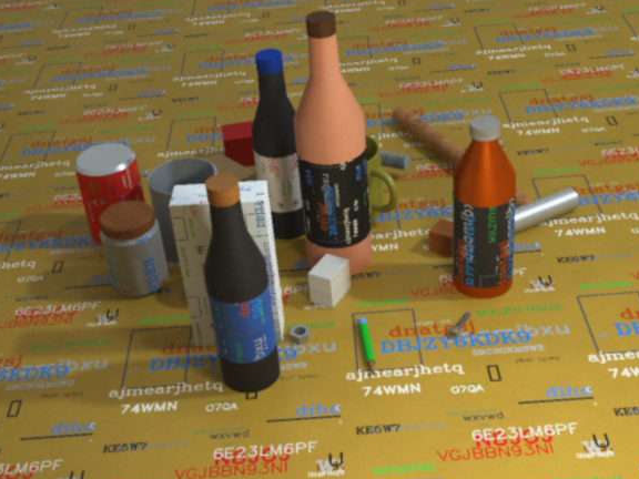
Tell me how far into the scene the jar at x=133, y=248 sits, measured from the camera.
(a) 1614 mm (b) 1127 mm
b
Tell me if the spot at x=635, y=26 is nearer to the camera than 4000 mm.
(a) No (b) Yes
b
How much distance separates the camera from the spot at x=307, y=248?
(a) 1183 mm (b) 633 mm
a
Of the bottle at x=484, y=214 and the block at x=239, y=143, which has the smaller depth?
(a) the block (b) the bottle
b
The spot at x=216, y=156 — depth?
(a) 317 mm (b) 656 mm (c) 2805 mm (d) 1356 mm
d
For this image, determine the depth of the spot at x=323, y=199.
(a) 1114 mm (b) 612 mm (c) 3695 mm (d) 2029 mm
a
how far apart the block at x=239, y=143 and the spot at x=635, y=26
(a) 373 mm (b) 715 mm
b
What's the camera depth reading for the spot at x=272, y=286?
(a) 551 mm (b) 1042 mm (c) 1973 mm
b
